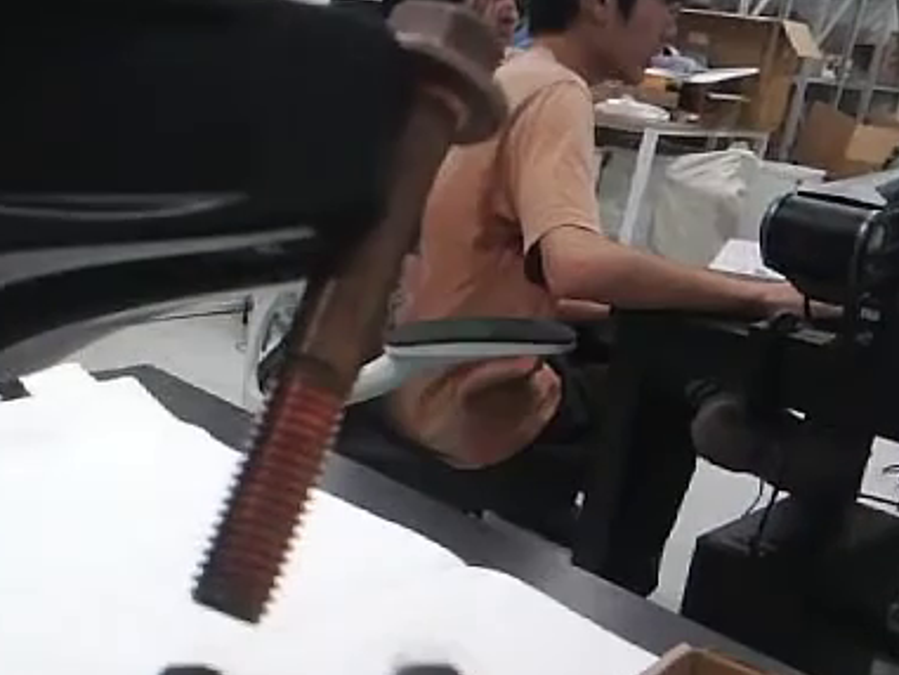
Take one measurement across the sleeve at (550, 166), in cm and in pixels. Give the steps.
Actual size ≈ 11.7 cm
Edges: (503, 170), (595, 164)
Apparent size = sqrt((595 - 503)^2 + (170 - 164)^2) = 92 px
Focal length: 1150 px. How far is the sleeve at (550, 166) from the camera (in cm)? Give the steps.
Depth = focal length * actual size / apparent size = 1150 * 11.7 / 92 = 146.2 cm
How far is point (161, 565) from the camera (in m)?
0.627
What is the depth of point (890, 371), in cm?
124.8
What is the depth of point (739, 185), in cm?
485.9
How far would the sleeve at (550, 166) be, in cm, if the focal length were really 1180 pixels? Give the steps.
Depth = focal length * actual size / apparent size = 1180 * 11.7 / 92 = 150.1 cm
